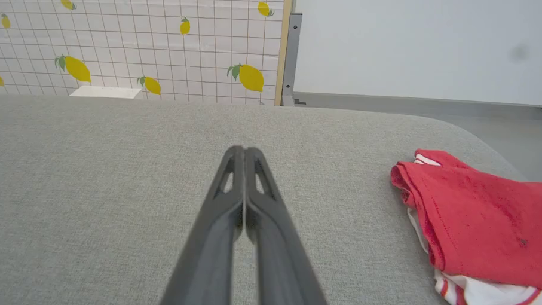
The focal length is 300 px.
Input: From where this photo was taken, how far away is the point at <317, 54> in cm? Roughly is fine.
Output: approx. 106 cm
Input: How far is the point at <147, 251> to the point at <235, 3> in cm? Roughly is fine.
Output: approx. 75 cm
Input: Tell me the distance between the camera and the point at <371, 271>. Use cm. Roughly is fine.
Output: approx. 25 cm
